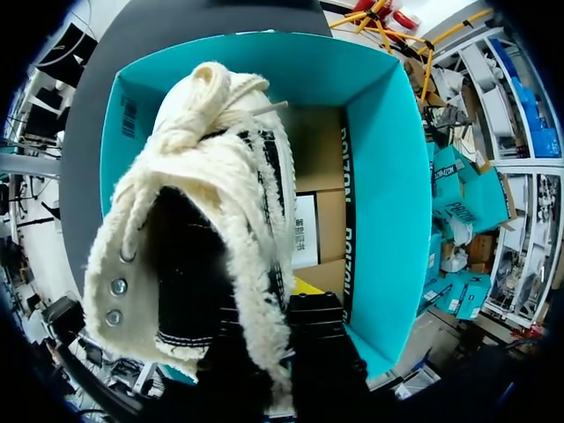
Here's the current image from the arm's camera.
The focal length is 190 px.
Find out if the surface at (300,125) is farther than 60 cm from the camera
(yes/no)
no

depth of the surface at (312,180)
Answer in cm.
27.1

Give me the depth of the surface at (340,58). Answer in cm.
13.6

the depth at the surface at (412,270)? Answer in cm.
15.6

